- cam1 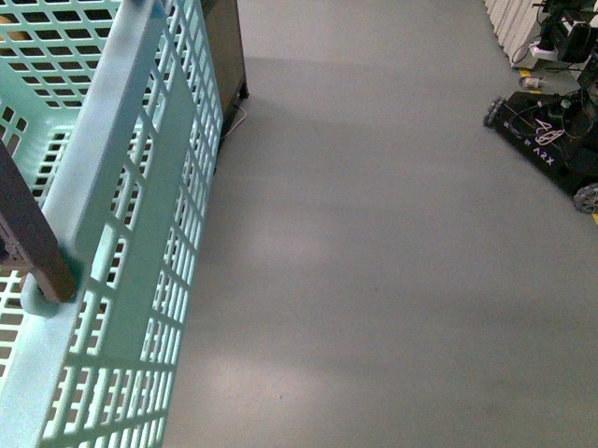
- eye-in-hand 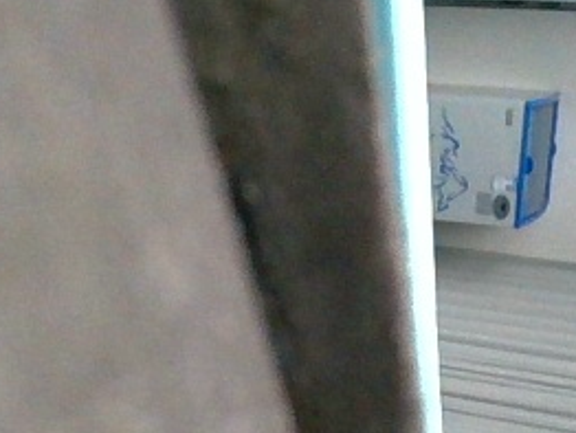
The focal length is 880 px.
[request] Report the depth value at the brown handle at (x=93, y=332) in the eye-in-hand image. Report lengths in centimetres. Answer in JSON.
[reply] {"result_cm": 5.7}
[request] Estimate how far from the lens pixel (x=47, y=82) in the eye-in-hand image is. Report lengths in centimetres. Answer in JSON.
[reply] {"result_cm": 5.9}
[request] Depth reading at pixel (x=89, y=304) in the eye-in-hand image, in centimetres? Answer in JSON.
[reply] {"result_cm": 5.8}
